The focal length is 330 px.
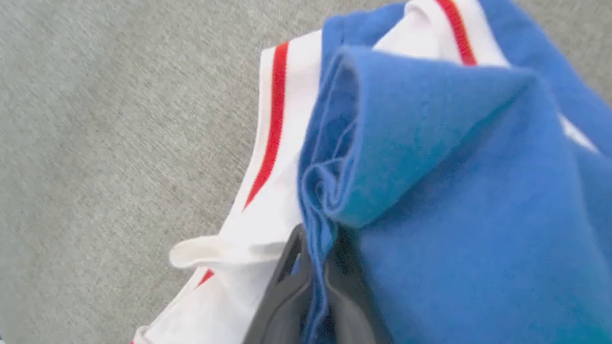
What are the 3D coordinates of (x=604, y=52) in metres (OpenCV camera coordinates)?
(0.096, -0.039, 0.101)

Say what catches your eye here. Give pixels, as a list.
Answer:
- garment (458,172)

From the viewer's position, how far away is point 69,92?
0.155 meters

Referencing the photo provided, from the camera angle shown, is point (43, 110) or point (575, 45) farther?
point (43, 110)

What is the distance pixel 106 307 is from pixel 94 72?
4.13 inches

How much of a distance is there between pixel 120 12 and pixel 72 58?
3.2 cm

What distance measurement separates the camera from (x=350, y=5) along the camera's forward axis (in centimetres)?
12.9

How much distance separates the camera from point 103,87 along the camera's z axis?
0.151 m

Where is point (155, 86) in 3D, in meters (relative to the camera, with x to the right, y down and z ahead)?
(-0.065, -0.037, 0.144)

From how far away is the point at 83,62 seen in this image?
155 millimetres

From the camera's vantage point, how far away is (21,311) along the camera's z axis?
0.486ft

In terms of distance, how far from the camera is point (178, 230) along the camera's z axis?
130 mm

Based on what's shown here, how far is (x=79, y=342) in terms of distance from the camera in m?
0.137

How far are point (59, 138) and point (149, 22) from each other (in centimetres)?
6.7

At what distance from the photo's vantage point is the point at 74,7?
6.29 inches

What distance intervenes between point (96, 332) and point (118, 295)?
0.020 m

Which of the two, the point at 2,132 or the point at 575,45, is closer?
the point at 575,45
